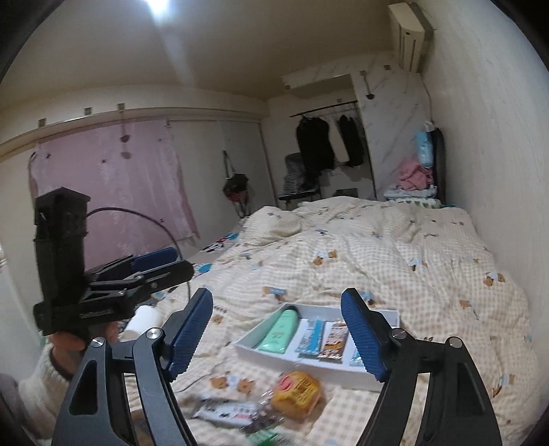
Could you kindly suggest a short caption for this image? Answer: Robot gripper in a bedroom
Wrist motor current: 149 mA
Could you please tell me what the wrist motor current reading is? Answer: 149 mA
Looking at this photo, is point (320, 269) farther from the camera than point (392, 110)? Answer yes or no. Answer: no
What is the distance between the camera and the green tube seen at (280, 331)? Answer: 1.3 ft
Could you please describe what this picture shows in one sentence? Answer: A black gripper reaches over a bed with a patterned cover, where a white shallow box and several packaged items are lying, while another black robotic device is visible on the left.
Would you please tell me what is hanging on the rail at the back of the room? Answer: Clothes, mostly dark
